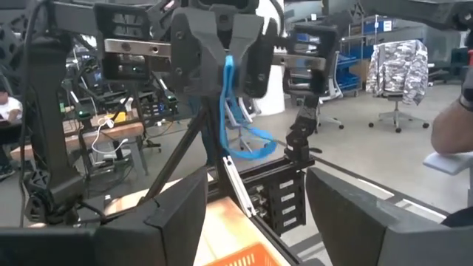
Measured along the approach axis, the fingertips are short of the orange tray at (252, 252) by 18.1 cm.
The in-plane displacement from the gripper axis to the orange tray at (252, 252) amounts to 1.1 cm right and 23.3 cm down.
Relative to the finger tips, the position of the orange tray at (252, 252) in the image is lower.
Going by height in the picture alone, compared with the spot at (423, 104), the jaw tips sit lower.
